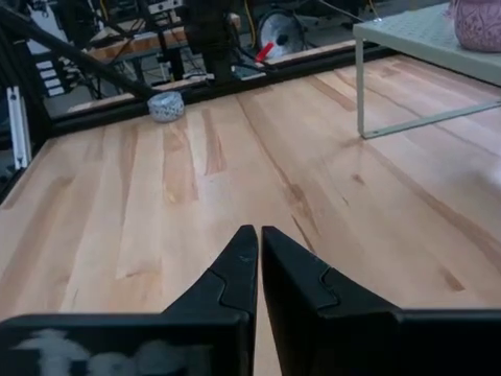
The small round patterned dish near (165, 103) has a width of 6.1 cm.
